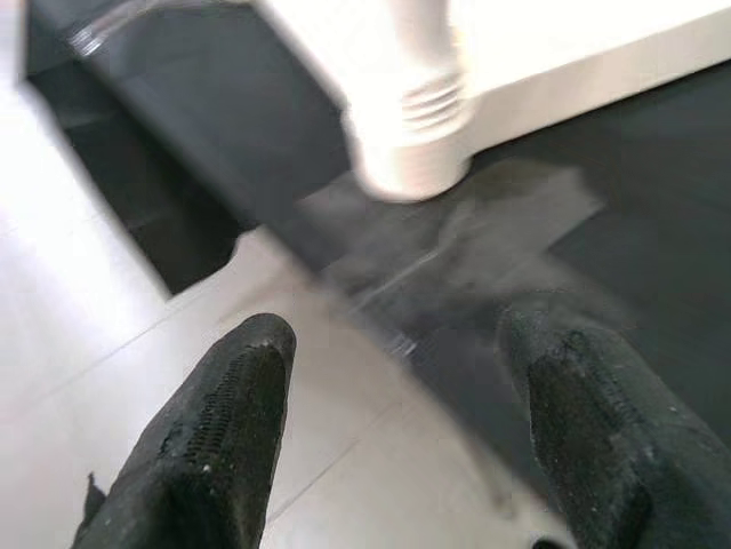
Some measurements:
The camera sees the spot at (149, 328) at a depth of 91.6 cm.
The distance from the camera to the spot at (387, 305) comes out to 20.9 cm.
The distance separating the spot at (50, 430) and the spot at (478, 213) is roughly 93.9 cm.
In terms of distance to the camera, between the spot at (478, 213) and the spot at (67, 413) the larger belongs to the spot at (67, 413).
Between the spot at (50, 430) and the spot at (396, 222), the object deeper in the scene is the spot at (50, 430).
